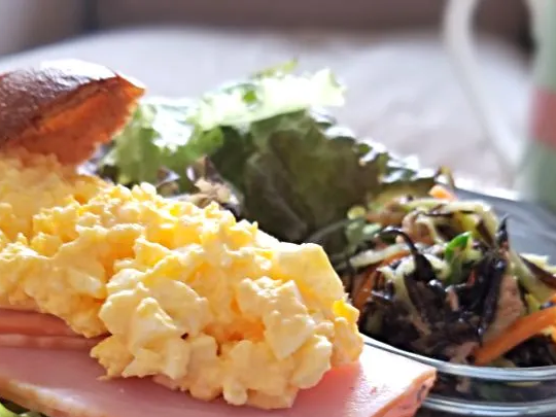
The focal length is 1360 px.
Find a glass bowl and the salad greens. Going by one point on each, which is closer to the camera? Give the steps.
Glass bowl: at (541, 387), depth ≈ 31.2 cm
Salad greens: at (265, 149), depth ≈ 38.1 cm
Compare the depths: 31.2 < 38.1
Closer to the camera: glass bowl
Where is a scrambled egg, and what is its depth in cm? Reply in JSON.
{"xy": [151, 282], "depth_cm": 26.4}
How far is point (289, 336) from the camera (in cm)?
25.8
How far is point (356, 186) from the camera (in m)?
0.380
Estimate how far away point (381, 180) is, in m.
0.382
